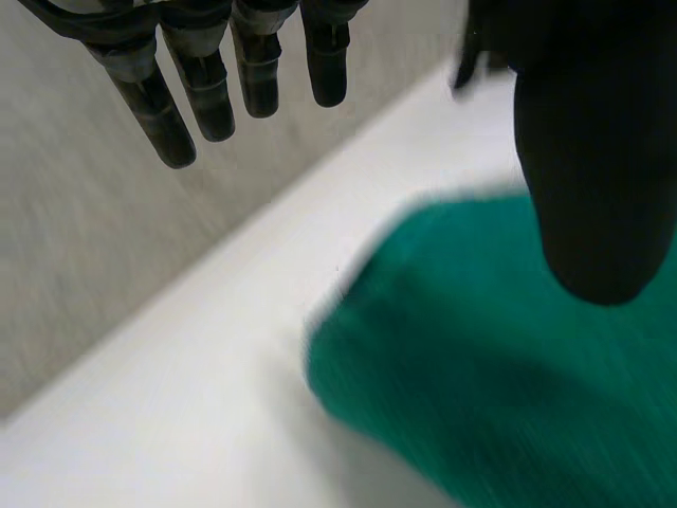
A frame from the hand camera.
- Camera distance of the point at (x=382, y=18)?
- 0.766 m.
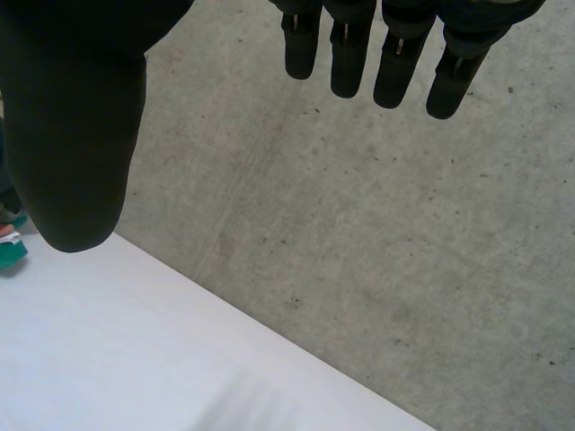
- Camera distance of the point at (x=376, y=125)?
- 0.659 m.
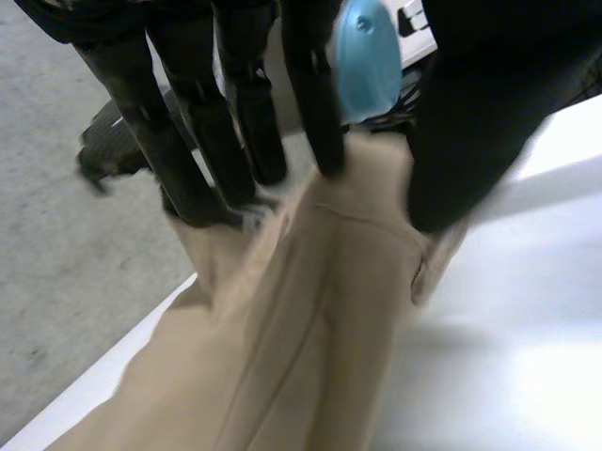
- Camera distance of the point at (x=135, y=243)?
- 0.752 m.
